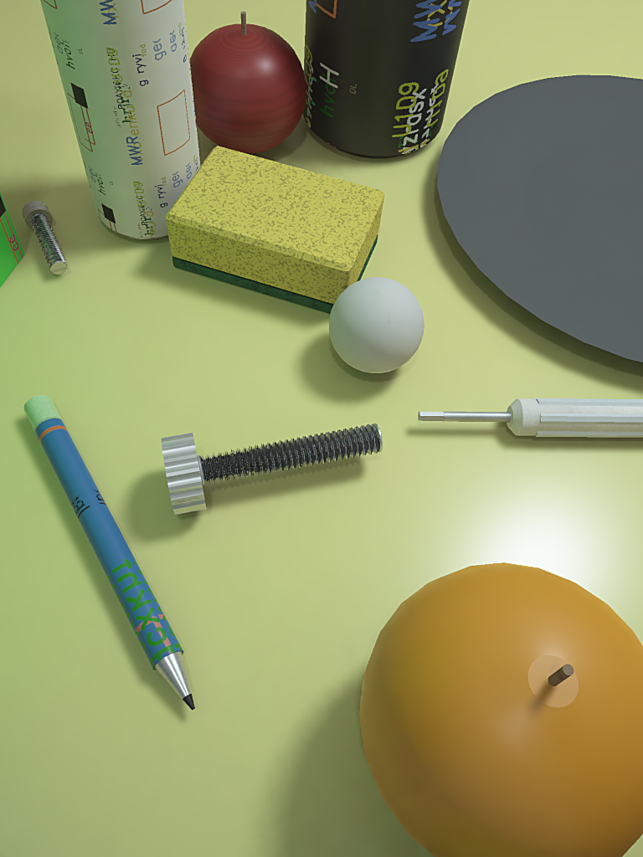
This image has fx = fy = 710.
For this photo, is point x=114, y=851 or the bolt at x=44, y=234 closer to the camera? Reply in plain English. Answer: Between point x=114, y=851 and the bolt at x=44, y=234, the one more in the foreground is point x=114, y=851.
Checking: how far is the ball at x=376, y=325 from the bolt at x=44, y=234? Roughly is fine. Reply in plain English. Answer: The actual distance between the ball at x=376, y=325 and the bolt at x=44, y=234 is close to 17 cm.
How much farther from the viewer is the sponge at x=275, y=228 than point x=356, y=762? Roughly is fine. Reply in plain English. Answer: The extra depth of the sponge at x=275, y=228 over point x=356, y=762 is 8 cm.
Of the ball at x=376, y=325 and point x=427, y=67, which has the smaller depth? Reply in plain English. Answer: Between the ball at x=376, y=325 and point x=427, y=67, the one that comes first in depth is the ball at x=376, y=325.
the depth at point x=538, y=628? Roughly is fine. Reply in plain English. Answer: The scene depth at point x=538, y=628 is 17 cm.
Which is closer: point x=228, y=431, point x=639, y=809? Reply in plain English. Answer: Out of point x=228, y=431 and point x=639, y=809, closest to the camera is point x=639, y=809.
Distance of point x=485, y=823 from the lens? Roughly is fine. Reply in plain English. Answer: Along the camera's viewing axis, point x=485, y=823 is 16 cm out.
